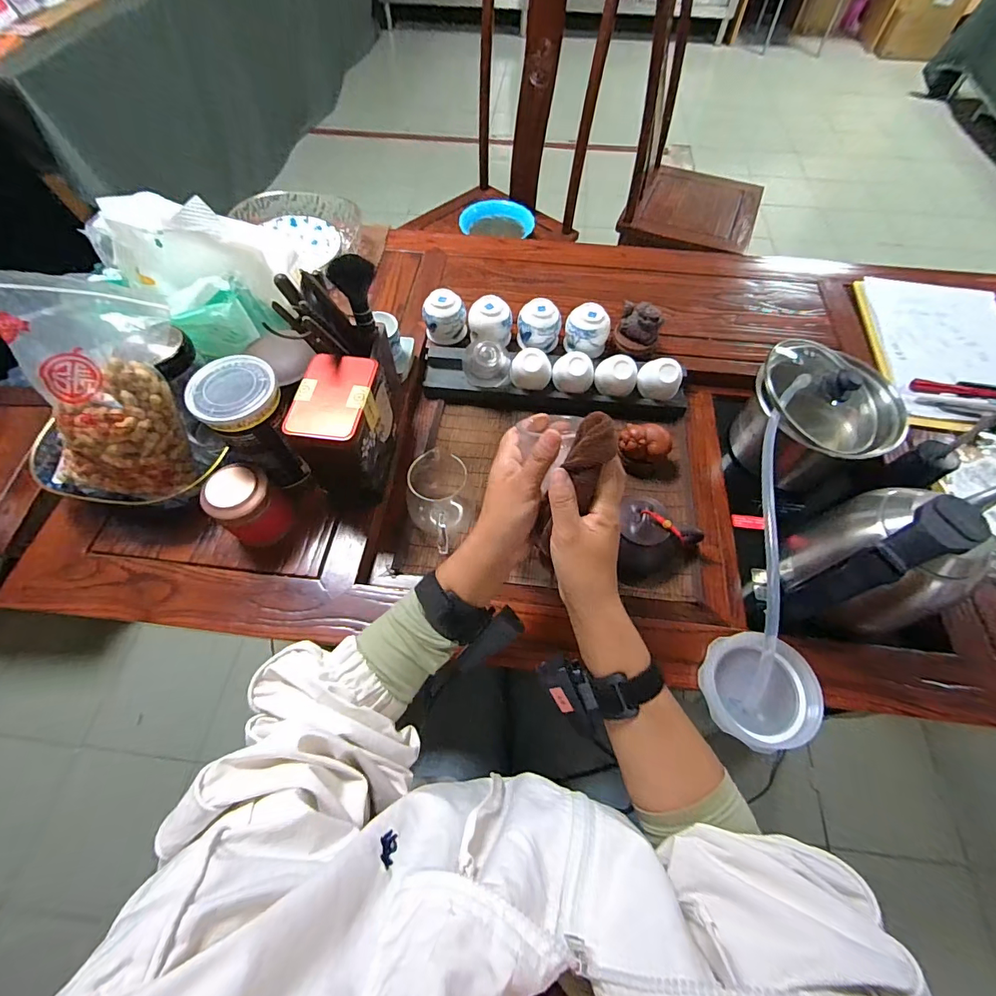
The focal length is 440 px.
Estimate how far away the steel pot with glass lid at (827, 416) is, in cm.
58.3
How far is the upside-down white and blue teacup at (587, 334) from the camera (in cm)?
67.5
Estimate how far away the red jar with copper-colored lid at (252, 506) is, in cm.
51.6
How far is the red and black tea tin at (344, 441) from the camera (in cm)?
53.4
